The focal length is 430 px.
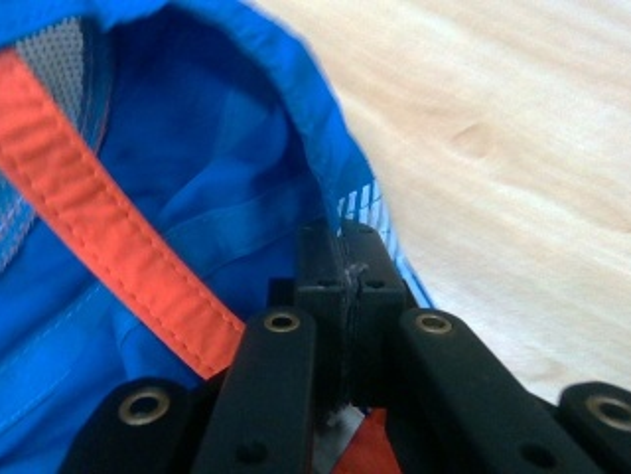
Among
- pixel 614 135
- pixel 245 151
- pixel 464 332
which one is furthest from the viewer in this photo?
pixel 614 135

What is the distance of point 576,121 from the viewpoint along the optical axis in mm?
160

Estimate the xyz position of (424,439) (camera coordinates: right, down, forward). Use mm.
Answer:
(16, 29, 63)

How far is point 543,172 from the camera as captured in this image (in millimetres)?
147

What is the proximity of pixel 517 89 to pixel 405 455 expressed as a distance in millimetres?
140

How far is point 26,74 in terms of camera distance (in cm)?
8.0

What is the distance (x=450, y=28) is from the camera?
0.553ft

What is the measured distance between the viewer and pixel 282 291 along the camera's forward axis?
0.287 ft

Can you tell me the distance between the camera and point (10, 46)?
3.19 inches

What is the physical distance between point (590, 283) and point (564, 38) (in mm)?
106

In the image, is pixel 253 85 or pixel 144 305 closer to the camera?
pixel 144 305

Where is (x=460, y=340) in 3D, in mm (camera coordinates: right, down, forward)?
(22, 16, 66)

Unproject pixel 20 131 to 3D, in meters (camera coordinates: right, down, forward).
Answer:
(-0.056, -0.020, 0.077)

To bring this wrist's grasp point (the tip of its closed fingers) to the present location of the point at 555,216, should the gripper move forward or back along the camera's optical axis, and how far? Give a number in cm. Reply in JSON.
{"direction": "forward", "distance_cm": 2.8}

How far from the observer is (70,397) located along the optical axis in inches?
3.23

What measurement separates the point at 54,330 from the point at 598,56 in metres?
0.211

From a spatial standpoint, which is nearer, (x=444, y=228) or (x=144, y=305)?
(x=144, y=305)

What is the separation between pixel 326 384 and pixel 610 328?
0.095 metres

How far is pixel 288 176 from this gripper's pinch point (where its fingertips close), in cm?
2.5

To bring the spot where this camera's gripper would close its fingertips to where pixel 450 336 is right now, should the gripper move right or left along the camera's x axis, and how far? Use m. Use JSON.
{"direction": "right", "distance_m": 0.019}

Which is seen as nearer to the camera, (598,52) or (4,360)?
(4,360)

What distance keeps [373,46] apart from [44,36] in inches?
4.26

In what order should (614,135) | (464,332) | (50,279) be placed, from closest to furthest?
1. (464,332)
2. (50,279)
3. (614,135)

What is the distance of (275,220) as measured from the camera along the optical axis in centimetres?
10.9

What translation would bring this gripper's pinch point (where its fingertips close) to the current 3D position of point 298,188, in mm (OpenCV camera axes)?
(-6, -19, 3)

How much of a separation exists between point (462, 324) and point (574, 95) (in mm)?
136

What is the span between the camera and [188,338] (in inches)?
3.16
